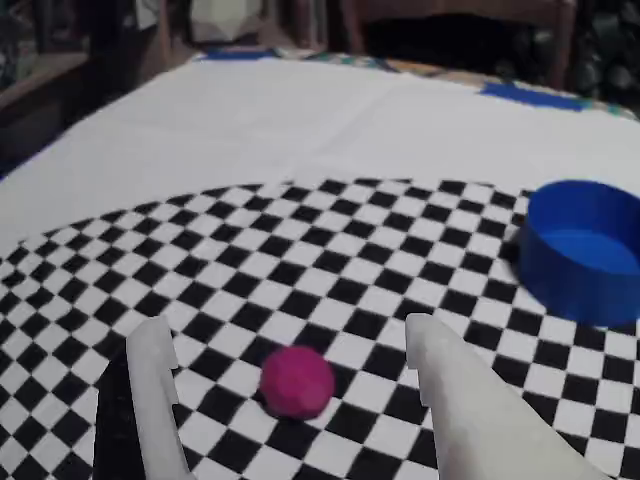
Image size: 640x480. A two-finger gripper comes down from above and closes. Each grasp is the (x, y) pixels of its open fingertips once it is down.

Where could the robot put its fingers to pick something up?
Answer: [[240, 405], [357, 389]]

